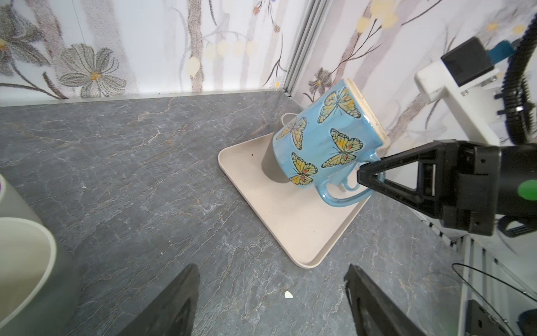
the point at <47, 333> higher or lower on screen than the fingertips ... lower
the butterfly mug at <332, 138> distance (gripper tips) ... 15.5 centimeters
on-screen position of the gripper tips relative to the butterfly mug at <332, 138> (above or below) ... below
